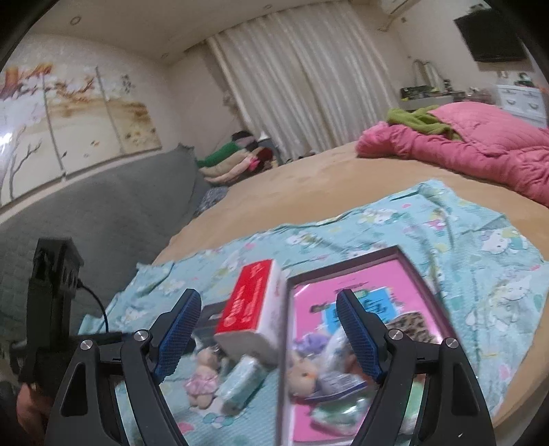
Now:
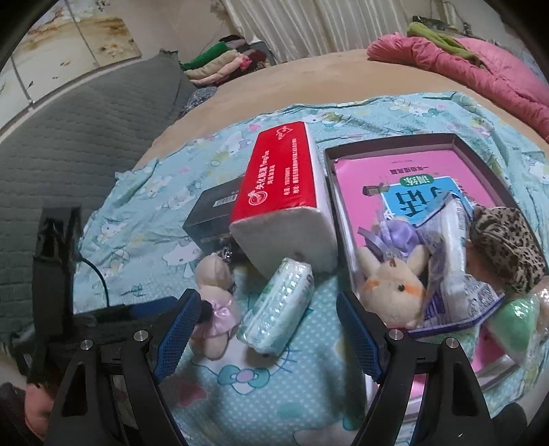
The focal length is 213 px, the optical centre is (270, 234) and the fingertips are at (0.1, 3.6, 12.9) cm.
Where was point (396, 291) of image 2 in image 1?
[301, 376]
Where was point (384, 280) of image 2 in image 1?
[294, 371]
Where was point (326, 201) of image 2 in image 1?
[269, 324]
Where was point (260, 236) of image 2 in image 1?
[230, 342]
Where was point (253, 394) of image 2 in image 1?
[222, 429]
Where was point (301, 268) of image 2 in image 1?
[251, 360]
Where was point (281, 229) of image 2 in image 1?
[240, 340]
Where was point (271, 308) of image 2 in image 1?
[232, 380]
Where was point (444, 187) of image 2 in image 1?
[375, 298]
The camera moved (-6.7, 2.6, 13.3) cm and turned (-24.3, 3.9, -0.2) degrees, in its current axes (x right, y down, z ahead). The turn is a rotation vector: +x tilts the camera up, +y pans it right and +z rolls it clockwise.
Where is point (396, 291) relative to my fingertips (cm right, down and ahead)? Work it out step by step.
In image 1: (301, 376)
Lens distortion: too large to triangulate
Estimated depth ≈ 12.0 cm
Right of the camera ≈ 8.3 cm
Down from the camera ≈ 3.7 cm
Offset = (right, down, depth) - fingertips = (8.3, 3.7, 12.0) - (0.1, 3.6, 12.9) = (8.2, 0.1, -0.9) cm
Would the fingertips close on that exact spot? no
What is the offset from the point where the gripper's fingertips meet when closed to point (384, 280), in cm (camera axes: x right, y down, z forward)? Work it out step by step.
In image 1: (294, 371)
Lens distortion: too large to triangulate
Estimated depth ≈ 13.1 cm
Right of the camera ≈ 7.9 cm
Down from the camera ≈ 3.2 cm
Offset = (right, down, depth) - fingertips = (7.9, 3.2, 13.1) - (0.1, 3.6, 12.9) = (7.8, -0.4, 0.2) cm
Would the fingertips close on that exact spot? no
